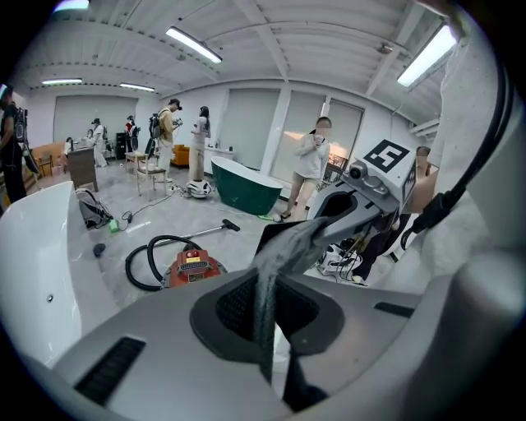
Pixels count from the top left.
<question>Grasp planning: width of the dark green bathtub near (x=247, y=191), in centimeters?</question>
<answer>104.3 cm.</answer>
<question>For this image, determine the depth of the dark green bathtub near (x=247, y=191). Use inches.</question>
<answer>68.9 in.</answer>
